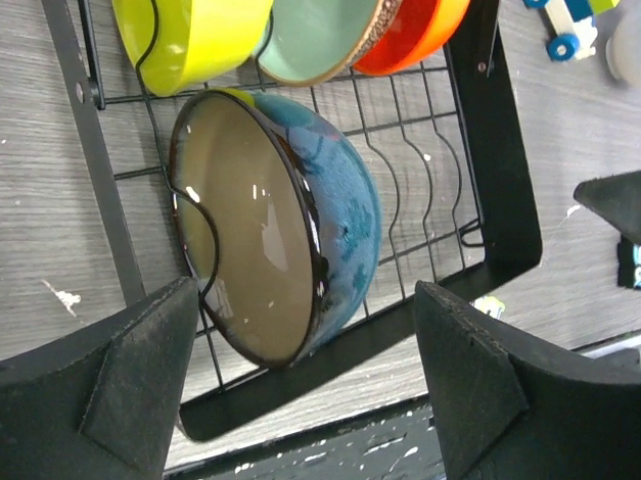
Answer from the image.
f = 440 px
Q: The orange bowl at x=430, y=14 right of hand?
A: yes
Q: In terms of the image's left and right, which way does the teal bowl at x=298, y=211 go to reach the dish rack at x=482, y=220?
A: right
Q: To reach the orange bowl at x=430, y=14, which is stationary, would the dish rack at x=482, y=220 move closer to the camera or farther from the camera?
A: closer
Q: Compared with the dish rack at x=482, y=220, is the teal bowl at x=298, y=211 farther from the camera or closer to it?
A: closer
